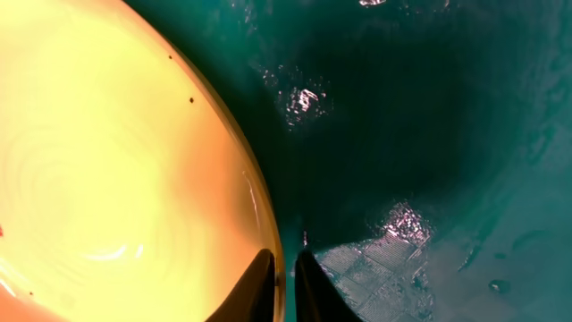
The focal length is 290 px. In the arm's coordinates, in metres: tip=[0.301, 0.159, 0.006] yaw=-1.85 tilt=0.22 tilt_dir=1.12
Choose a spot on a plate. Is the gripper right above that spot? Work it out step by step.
Plate: at (108, 170)
Spot straight below the gripper: (289, 244)
Gap right in the picture ≈ -0.074 m
Gap up in the picture ≈ 0.021 m
Picture right, in the arm's axes = (cos(yaw), sin(yaw)) = (cos(-1.85), sin(-1.85)) = (-0.276, -0.961)
Picture up, in the arm's axes = (-sin(yaw), cos(yaw)) = (0.961, -0.276)
Move = gap right × picture right + gap up × picture up = -0.074 × (-0.276, -0.961) + 0.021 × (0.961, -0.276) = (0.041, 0.065) m
Goal = tip + move = (0.301, 0.159) + (0.041, 0.065) = (0.342, 0.224) m
Distance to move = √(0.041² + 0.065²) = 0.077 m
Lined up (within 0.02 m)? 0.077 ≥ 0.02, so no
